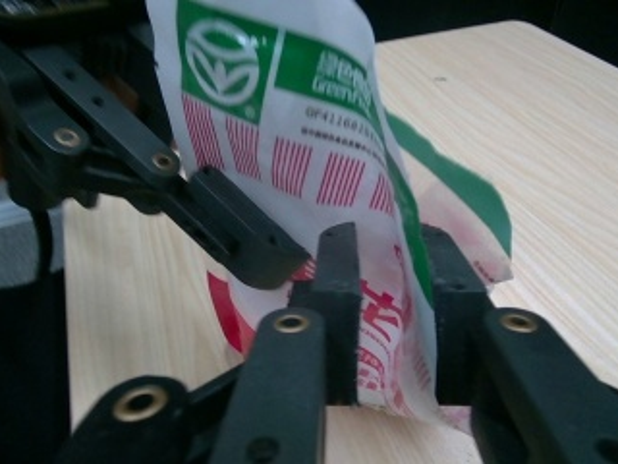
**Question:** Is the surface at x=141, y=279 nearer the camera than the surface at x=6, y=290, or is it the reverse?
**Answer:** surface at x=141, y=279

**Question:** Taking the surface at x=501, y=360 as the reference, how far behind it is the surface at x=66, y=254 in depth? (Unit: millimeters) Roughly is fine. Just the number.
**Answer:** 236

**Question:** Are the camera and the surface at x=174, y=358 separated by more than 120 millimetres? (Y/N)
**Answer:** Y

**Question:** Not the pixel distance, the real one: how far is the surface at x=141, y=279 from the surface at x=174, y=358? (Unit: millimeters) Roughly is fine. Just the number.
**Answer:** 65

**Question:** how far is it the surface at x=466, y=165 to the surface at x=6, y=290
(Unit: millimeters) Roughly is fine. Just the number.
**Answer:** 384

**Question:** How far is it from the surface at x=352, y=120 over to the surface at x=66, y=254? (Unit: millimeters) Roughly is fine. Just the number.
**Answer:** 275

**Question:** What's the camera depth reading for the surface at x=466, y=165? (Unit: millimeters) Roughly is fine. Just the number.
**Answer:** 348

